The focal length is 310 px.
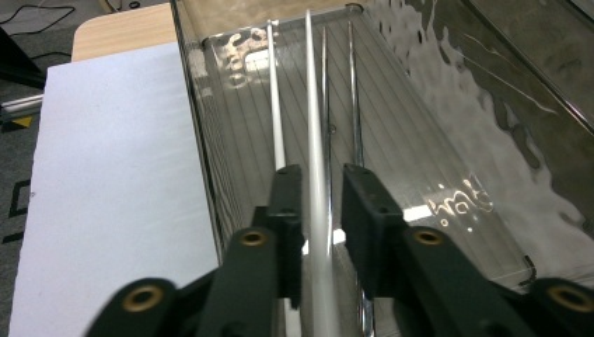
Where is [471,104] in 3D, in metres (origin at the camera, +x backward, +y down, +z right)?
(-0.179, -0.038, 0.103)

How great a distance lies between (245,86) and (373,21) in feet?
0.416

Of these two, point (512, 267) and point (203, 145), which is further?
point (512, 267)

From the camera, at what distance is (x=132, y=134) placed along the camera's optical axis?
22.1cm

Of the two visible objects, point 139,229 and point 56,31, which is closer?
point 139,229

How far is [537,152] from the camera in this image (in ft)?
0.476

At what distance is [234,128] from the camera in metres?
0.217

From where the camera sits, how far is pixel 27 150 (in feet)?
3.359

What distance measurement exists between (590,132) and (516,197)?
0.172 feet

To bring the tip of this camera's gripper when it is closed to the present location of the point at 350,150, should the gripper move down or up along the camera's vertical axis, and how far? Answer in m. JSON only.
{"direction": "up", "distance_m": 0.019}

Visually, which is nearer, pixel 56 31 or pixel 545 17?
pixel 545 17

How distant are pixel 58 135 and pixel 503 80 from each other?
0.289 m

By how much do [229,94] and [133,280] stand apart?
0.461 feet

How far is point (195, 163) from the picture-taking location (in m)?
0.207

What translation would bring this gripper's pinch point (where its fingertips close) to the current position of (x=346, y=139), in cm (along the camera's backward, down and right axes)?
(-9.7, -2.7, 2.5)

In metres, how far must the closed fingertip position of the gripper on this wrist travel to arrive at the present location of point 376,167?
0.095

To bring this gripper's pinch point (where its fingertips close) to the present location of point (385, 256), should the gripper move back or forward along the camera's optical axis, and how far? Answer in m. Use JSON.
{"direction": "back", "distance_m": 0.041}

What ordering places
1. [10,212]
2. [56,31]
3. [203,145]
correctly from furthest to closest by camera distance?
[56,31]
[10,212]
[203,145]

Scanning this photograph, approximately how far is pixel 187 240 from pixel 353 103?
0.483 feet

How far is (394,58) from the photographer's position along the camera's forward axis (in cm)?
24.3

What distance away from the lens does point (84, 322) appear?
0.525ft

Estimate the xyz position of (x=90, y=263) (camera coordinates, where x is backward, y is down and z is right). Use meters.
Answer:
(-0.176, 0.055, -0.120)

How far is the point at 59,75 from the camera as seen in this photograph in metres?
0.252

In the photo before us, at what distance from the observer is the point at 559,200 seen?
0.141 metres

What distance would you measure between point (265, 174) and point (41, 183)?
151mm

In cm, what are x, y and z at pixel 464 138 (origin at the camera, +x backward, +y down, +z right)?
(-19.2, -1.9, 10.6)

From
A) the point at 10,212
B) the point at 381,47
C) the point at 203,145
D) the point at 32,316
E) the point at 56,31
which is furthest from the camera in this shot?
the point at 56,31
